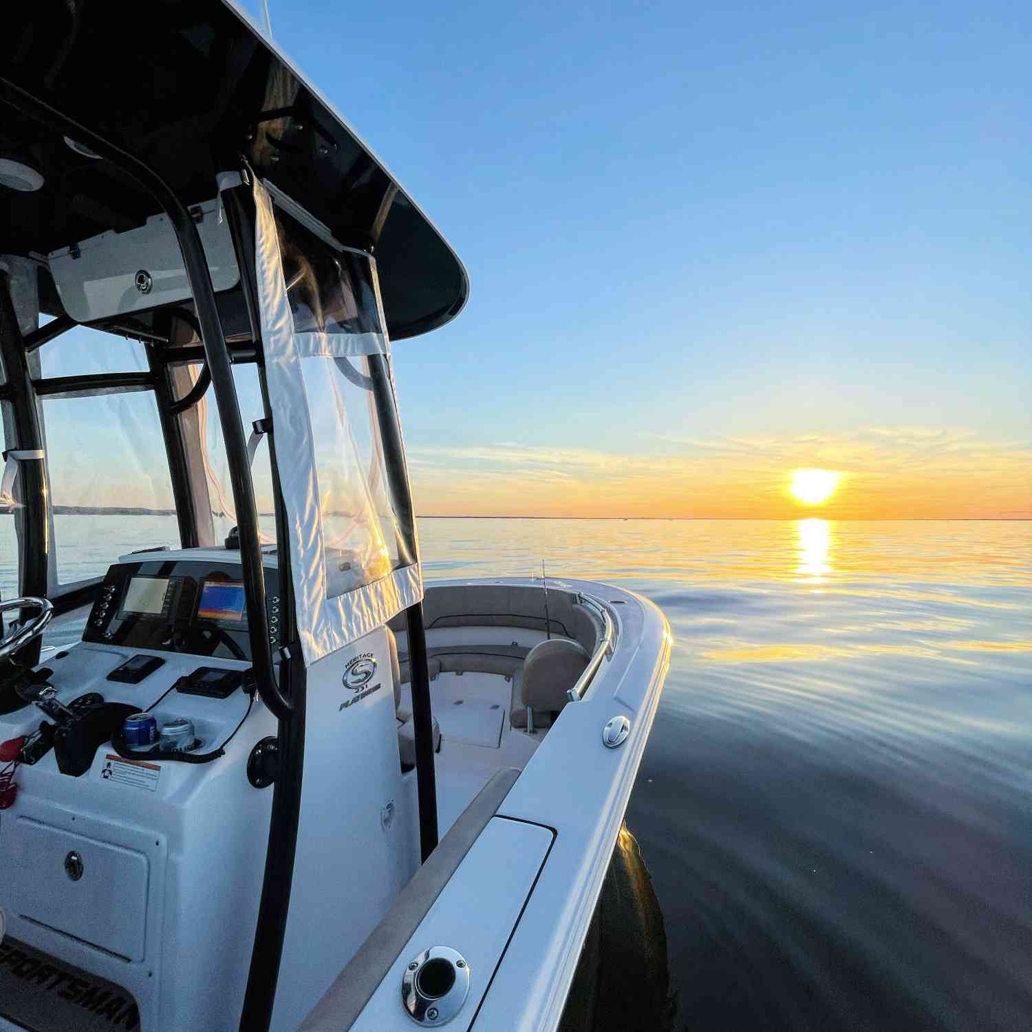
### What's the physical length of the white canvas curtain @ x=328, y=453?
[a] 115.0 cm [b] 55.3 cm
[a]

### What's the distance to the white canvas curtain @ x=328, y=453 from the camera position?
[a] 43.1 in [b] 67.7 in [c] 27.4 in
[b]

